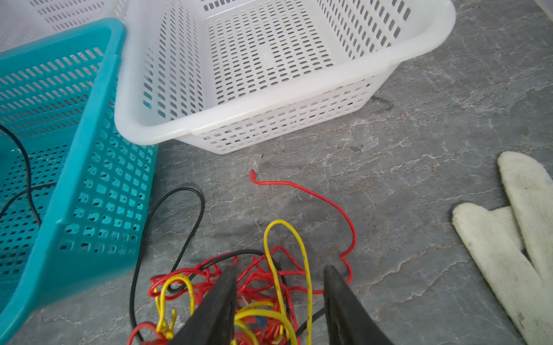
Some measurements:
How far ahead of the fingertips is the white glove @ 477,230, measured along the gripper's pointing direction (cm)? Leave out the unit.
6.2
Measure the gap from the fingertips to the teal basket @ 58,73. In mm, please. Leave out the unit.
336
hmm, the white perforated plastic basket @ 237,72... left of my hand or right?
left
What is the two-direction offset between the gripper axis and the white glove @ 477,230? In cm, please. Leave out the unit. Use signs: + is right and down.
(17.2, 3.4)
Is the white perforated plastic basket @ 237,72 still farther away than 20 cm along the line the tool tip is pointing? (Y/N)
Y
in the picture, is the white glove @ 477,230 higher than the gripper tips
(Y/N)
Y
